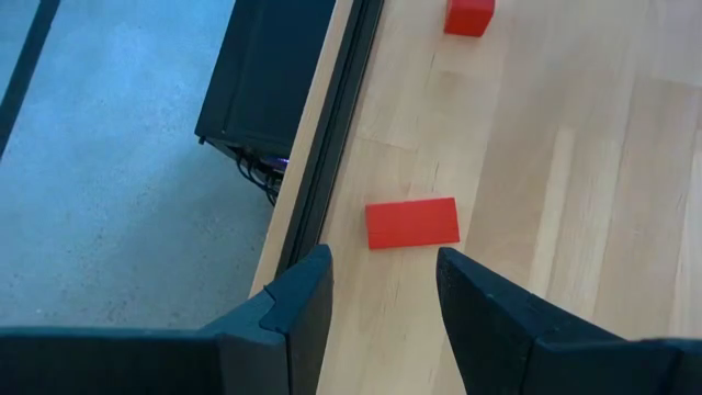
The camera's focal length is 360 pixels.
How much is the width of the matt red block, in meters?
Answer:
Maybe 0.031 meters.
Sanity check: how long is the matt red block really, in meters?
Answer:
0.061 meters.
